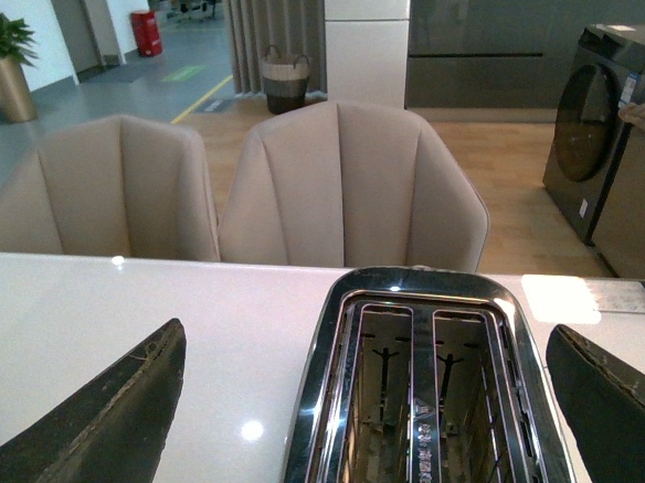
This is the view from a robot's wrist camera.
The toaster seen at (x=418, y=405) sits 10 in from the camera.
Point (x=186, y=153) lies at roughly 31 in from the camera.
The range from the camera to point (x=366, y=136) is 34 in.
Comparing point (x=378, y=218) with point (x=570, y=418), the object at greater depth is point (x=378, y=218).
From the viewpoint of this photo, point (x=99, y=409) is 3 in away.
